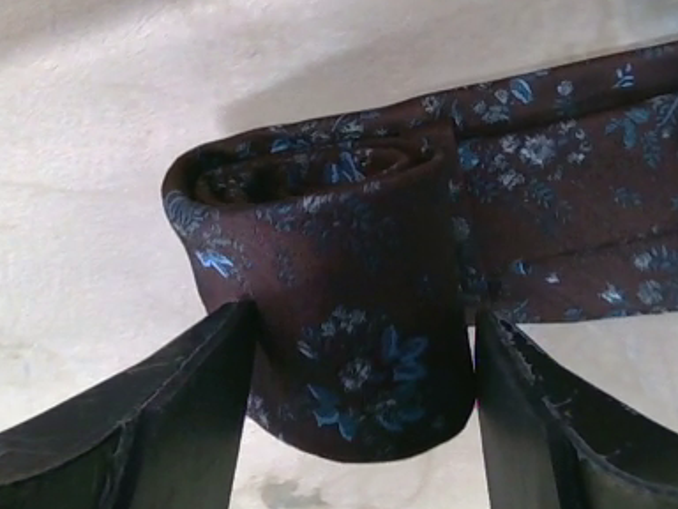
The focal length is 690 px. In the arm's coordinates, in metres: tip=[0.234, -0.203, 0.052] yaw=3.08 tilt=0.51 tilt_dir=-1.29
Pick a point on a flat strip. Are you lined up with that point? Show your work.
Flat strip: at (671, 186)
Going straight down, the gripper lands at: (361, 322)
Offset right in the picture ≈ 0.064 m
Offset up in the picture ≈ 0.027 m
Picture right, in the arm's axes = (cos(yaw), sin(yaw)) = (cos(3.08), sin(3.08)) = (-0.998, 0.062)
Picture up, in the arm's axes = (-sin(yaw), cos(yaw)) = (-0.062, -0.998)
Move = offset right · picture right + offset up · picture up = 0.064 · (-0.998, 0.062) + 0.027 · (-0.062, -0.998) = (-0.066, -0.023) m
New position = tip + move = (0.234, -0.203) + (-0.066, -0.023) = (0.168, -0.226) m
Length of the move = √((-0.066)² + (-0.023)²) = 0.070 m
Lined up (within 0.02 m)? 0.070 ≥ 0.02, so no
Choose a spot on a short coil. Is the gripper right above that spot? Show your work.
Short coil: at (354, 292)
Going straight down, the gripper lands at: (361, 322)
Offset right in the picture ≈ 0.002 m
Offset up in the picture ≈ 0.016 m
Picture right, in the arm's axes = (cos(yaw), sin(yaw)) = (cos(3.08), sin(3.08)) = (-0.998, 0.062)
Picture up, in the arm's axes = (-sin(yaw), cos(yaw)) = (-0.062, -0.998)
Move = offset right · picture right + offset up · picture up = 0.002 · (-0.998, 0.062) + 0.016 · (-0.062, -0.998) = (-0.003, -0.016) m
New position = tip + move = (0.234, -0.203) + (-0.003, -0.016) = (0.231, -0.219) m
Length of the move = √((-0.003)² + (-0.016)²) = 0.016 m
Lined up (within 0.02 m)? 0.016 < 0.02, so yes
